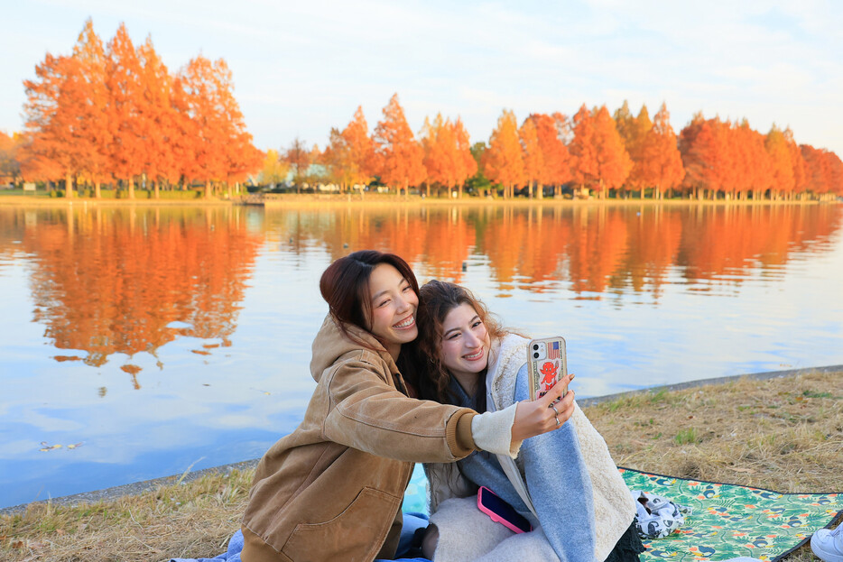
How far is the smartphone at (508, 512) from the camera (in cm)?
263.7
